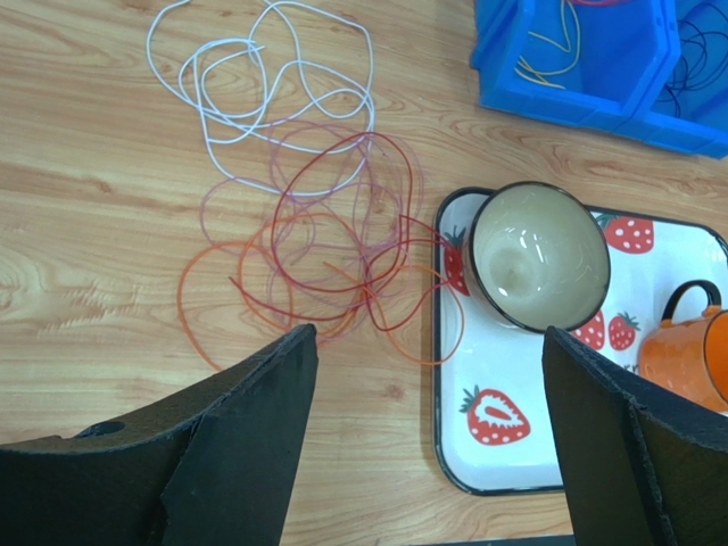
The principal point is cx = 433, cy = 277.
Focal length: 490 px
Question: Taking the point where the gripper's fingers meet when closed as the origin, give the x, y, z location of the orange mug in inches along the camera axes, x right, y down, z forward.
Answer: (8.8, 2.2, 10.7)

